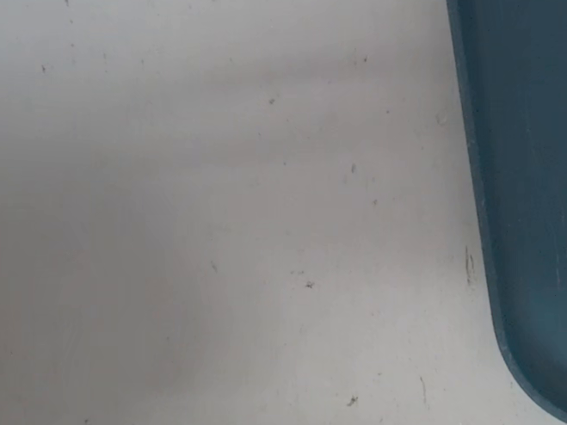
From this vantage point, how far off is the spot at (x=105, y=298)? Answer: roughly 21.7 centimetres
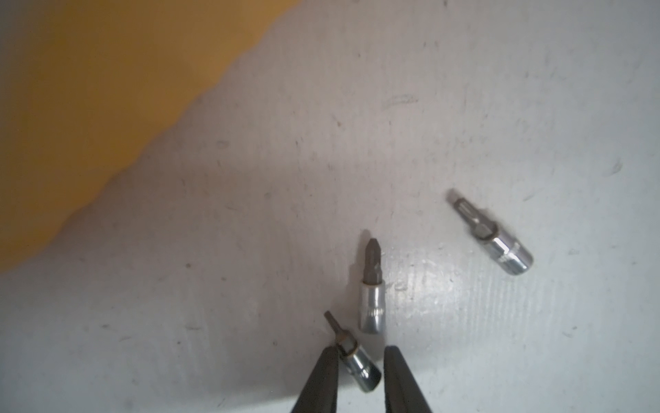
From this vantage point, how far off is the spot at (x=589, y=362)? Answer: roughly 11.7 centimetres
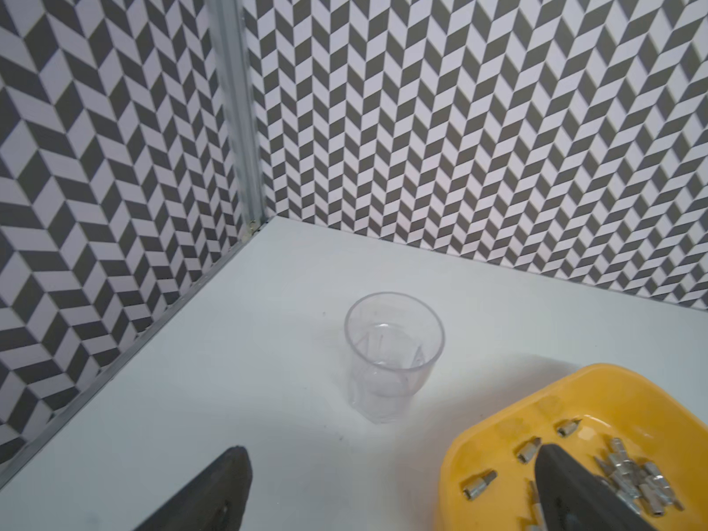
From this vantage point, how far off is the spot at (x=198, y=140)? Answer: roughly 43.1 centimetres
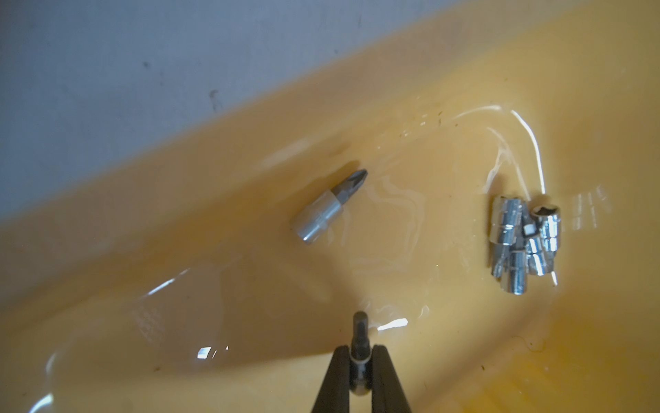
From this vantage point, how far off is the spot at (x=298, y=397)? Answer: roughly 10.8 centimetres
